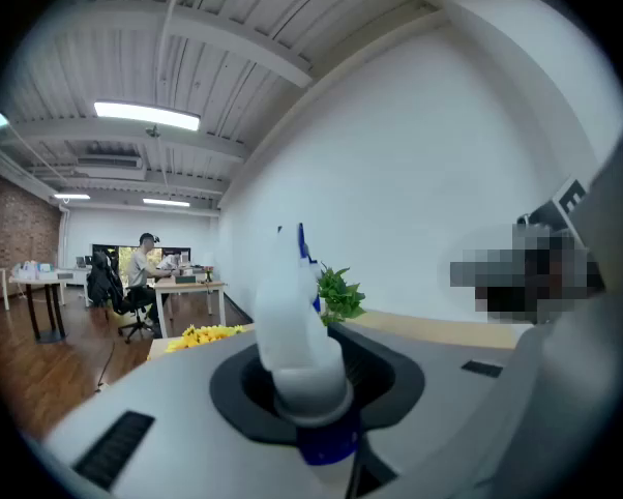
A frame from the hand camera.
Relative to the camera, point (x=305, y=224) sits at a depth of 1.3 m.
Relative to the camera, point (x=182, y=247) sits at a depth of 3.5 m.
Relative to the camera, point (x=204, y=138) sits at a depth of 1.8 m.
